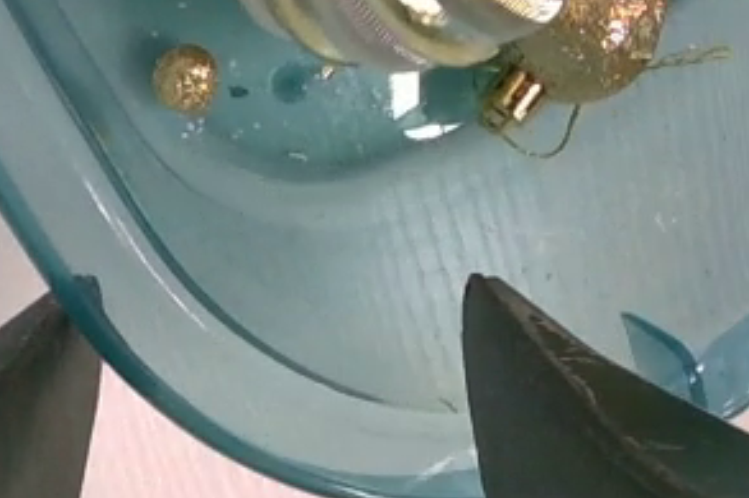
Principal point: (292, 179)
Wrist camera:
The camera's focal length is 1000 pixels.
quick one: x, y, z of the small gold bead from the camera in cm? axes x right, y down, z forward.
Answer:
[-2.1, -2.0, 19.8]
